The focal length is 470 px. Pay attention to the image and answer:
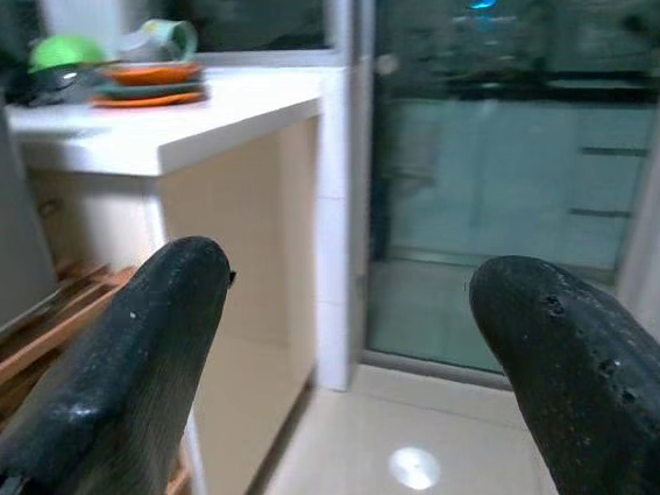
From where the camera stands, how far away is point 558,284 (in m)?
0.079

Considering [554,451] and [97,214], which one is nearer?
[554,451]

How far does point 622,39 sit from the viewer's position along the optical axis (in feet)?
3.019

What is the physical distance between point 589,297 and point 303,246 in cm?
94.6

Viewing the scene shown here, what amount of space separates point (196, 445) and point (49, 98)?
70.6 centimetres

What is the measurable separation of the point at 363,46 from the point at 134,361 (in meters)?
1.080

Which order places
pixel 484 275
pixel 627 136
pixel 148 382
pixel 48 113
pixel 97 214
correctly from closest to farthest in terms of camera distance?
1. pixel 148 382
2. pixel 484 275
3. pixel 97 214
4. pixel 48 113
5. pixel 627 136

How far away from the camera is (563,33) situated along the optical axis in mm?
943

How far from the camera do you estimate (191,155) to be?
22.47 inches

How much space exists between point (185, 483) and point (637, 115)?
1.070 metres

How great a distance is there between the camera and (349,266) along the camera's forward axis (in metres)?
1.115

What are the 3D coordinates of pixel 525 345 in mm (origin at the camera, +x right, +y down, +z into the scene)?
(34, 17, 83)

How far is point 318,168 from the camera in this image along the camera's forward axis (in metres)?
1.023

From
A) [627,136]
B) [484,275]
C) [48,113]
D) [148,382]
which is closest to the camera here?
[148,382]

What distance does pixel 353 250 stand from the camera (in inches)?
44.45

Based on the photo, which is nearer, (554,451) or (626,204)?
(554,451)

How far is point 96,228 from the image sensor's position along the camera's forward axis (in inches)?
23.59

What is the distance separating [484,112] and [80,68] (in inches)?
33.57

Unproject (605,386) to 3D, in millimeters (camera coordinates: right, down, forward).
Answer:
(37, 19, 65)

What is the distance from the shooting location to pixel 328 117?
0.975 metres

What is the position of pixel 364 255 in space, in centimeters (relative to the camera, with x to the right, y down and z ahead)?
(9.0, 2.0, 121.9)

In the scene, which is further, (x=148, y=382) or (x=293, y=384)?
(x=293, y=384)

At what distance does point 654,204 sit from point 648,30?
1.121ft
